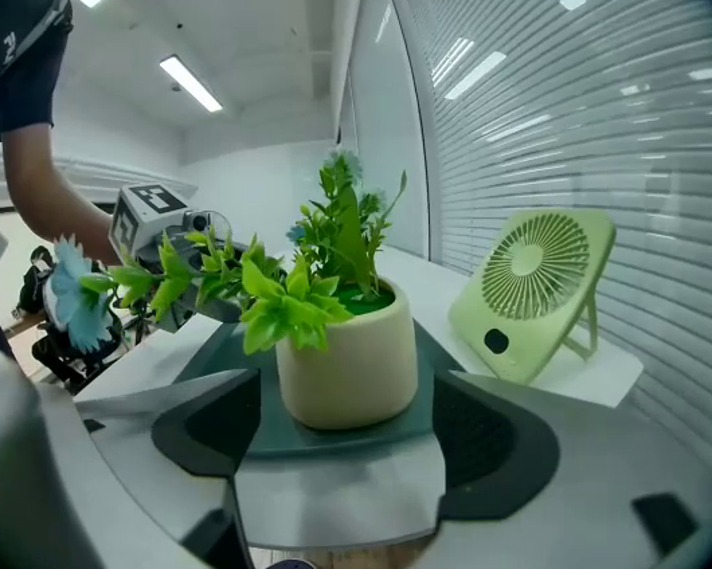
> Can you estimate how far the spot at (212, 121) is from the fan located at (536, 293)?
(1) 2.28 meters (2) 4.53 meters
2
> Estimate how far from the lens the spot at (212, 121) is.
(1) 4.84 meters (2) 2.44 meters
2
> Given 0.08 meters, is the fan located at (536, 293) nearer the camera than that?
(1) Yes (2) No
2
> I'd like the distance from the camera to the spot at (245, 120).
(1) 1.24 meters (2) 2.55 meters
2
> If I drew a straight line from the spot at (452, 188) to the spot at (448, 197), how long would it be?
0.03 meters
